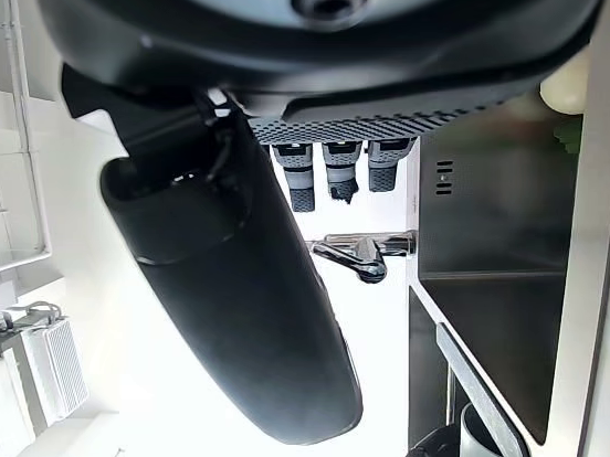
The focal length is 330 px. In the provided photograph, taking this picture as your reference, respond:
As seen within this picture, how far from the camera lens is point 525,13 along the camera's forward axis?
0.147 feet

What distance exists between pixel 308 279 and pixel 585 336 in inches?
5.42

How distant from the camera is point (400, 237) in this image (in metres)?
0.470

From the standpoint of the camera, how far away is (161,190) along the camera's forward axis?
0.060 meters

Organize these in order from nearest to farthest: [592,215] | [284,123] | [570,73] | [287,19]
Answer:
[287,19]
[284,123]
[592,215]
[570,73]

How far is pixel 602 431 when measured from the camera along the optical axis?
13.4 centimetres

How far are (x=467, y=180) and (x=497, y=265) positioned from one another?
121 mm

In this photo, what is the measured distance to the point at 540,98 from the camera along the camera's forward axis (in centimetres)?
39.1

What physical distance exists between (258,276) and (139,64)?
0.141ft

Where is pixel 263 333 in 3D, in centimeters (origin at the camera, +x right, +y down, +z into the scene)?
(-0.9, 2.4, 7.5)

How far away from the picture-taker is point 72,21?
0.145ft

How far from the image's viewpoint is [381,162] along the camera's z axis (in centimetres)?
15.8

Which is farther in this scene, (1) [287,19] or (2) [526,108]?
(2) [526,108]

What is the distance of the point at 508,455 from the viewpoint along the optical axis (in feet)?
0.714

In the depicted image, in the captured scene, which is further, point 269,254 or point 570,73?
point 570,73

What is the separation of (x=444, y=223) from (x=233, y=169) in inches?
16.77

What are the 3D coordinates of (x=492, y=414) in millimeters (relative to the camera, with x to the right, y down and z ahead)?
(133, 132, 240)

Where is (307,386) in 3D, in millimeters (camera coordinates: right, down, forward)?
(1, 41, 86)

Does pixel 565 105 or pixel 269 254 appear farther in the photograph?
pixel 565 105

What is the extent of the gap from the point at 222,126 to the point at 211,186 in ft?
0.036

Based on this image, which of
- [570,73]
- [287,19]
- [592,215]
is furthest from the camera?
[570,73]

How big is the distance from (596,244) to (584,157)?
0.035 meters

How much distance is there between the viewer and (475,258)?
44.7cm
